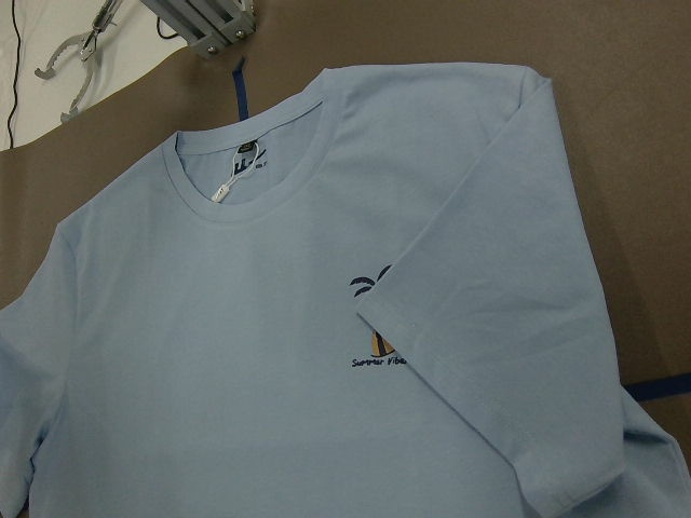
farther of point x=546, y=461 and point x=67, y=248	Point x=67, y=248
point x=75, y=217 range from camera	526 mm
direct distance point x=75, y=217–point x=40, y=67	476 mm
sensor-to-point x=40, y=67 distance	837 mm
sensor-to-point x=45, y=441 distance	463 mm
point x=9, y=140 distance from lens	825 mm
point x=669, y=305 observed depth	275 mm
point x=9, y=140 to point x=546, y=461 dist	919 mm
